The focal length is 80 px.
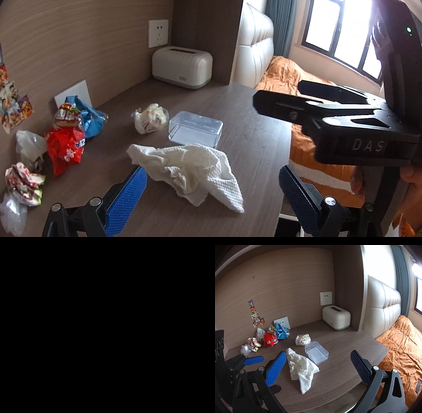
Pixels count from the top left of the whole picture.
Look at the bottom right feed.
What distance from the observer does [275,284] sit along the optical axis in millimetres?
318

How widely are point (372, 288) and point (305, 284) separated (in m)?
0.476

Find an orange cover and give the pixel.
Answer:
(402, 345)

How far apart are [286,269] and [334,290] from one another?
325mm

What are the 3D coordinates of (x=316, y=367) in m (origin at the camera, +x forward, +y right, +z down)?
(0.231, -0.005, 0.119)

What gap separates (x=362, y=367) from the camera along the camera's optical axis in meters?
0.073

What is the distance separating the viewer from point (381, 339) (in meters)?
0.580

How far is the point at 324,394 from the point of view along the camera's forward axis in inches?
6.65

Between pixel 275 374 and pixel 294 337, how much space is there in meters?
0.331

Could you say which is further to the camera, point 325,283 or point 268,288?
point 325,283

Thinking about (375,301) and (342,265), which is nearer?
(342,265)

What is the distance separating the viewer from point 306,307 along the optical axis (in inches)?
18.07

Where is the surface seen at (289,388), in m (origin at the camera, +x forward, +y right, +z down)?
(0.182, -0.088, 0.179)

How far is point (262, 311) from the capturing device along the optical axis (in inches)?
13.84

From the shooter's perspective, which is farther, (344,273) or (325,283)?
(325,283)

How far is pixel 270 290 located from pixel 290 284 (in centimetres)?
10.9

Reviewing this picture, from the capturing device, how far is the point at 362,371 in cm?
7.1

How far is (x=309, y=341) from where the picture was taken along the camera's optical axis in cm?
33.3
